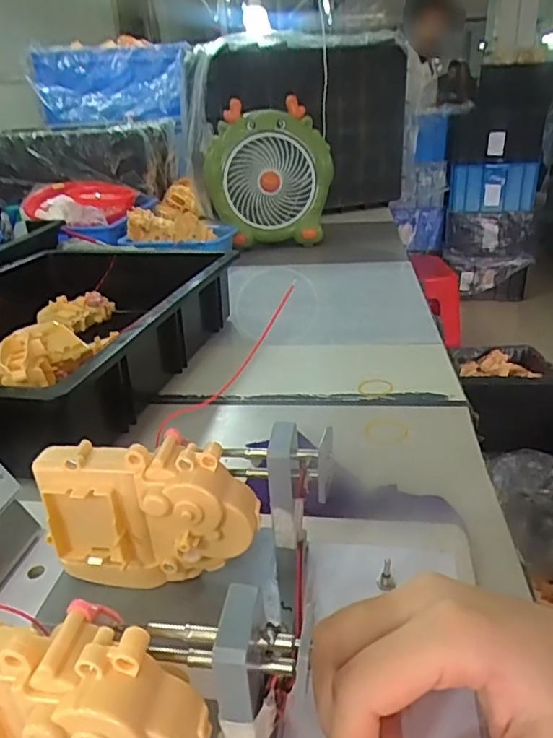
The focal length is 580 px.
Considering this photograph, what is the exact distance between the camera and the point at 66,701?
157mm

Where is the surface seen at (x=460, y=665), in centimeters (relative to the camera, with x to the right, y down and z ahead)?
(5.9, 9.5, 18.4)

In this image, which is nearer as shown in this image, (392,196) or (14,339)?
(14,339)

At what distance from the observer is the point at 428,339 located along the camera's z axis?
76.0cm

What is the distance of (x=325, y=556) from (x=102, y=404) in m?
0.279

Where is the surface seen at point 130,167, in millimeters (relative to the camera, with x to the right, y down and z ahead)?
(-369, -507, 1459)

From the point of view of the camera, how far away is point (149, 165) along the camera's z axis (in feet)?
5.067

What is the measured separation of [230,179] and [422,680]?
1.122m

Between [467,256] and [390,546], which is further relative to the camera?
[467,256]

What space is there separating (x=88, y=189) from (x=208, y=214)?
0.302 meters

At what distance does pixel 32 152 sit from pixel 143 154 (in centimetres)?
26.9

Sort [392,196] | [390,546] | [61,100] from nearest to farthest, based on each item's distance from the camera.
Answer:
[390,546], [392,196], [61,100]

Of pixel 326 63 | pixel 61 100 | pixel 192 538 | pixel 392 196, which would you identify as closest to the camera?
pixel 192 538

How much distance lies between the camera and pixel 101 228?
3.812ft

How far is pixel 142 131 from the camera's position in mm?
1492

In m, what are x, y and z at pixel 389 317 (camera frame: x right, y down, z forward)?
(0.159, -0.073, 0.813)

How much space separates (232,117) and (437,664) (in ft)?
3.724

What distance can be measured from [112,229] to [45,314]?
0.456 meters

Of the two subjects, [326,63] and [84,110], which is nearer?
[326,63]

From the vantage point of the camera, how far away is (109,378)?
0.499 metres

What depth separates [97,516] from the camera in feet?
0.889

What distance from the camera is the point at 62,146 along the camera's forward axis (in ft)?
4.692

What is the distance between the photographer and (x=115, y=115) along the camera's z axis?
196.3 cm
